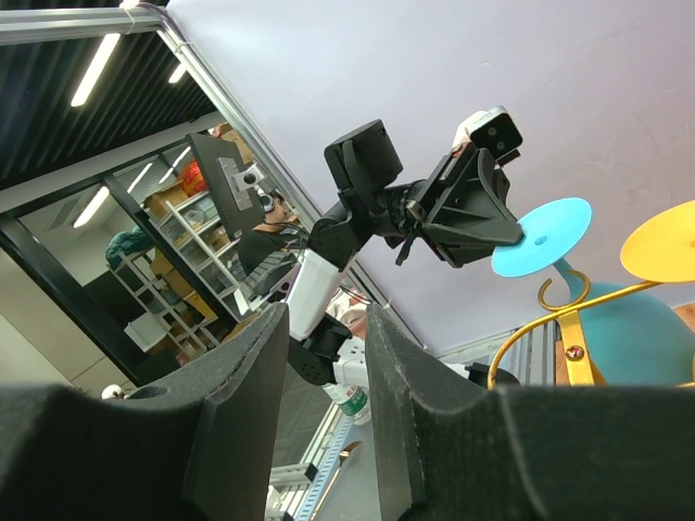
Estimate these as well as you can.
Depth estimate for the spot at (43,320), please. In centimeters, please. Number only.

372.3

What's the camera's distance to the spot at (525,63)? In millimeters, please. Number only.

625

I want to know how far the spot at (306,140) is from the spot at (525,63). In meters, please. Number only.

0.407

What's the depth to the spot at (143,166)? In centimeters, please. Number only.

435.8

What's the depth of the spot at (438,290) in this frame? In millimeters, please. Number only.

890

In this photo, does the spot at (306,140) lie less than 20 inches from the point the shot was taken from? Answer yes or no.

No.

